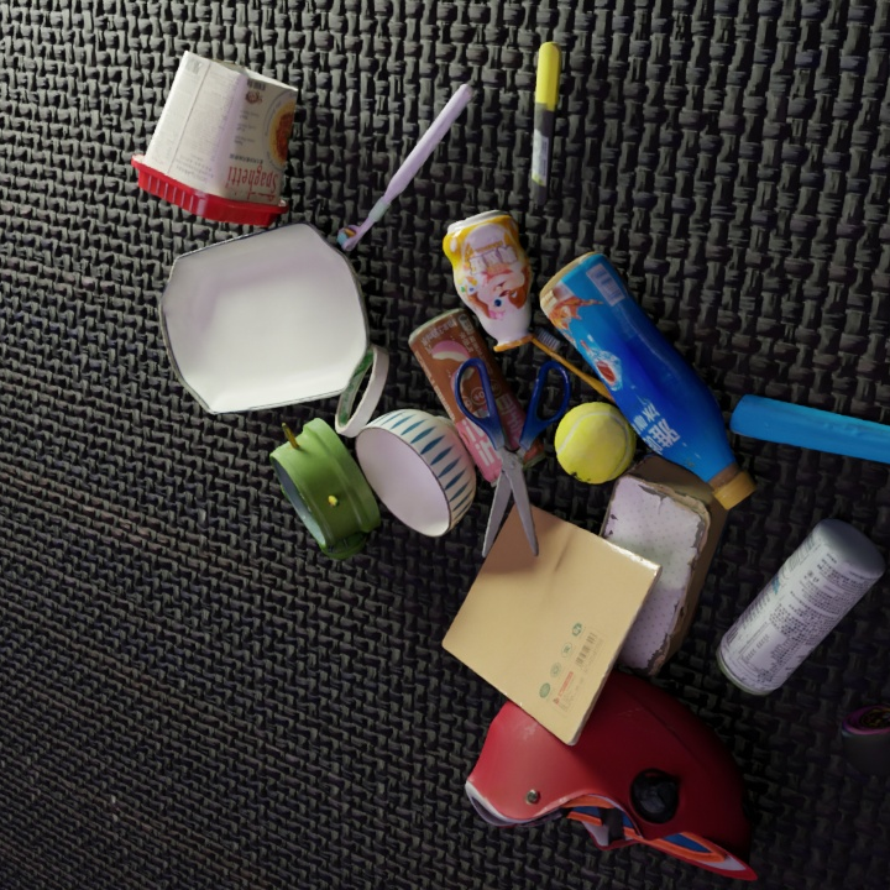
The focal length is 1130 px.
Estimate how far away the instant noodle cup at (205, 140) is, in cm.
99.8
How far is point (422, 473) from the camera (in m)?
0.96
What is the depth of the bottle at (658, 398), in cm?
86.3
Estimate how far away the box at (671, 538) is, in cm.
91.6
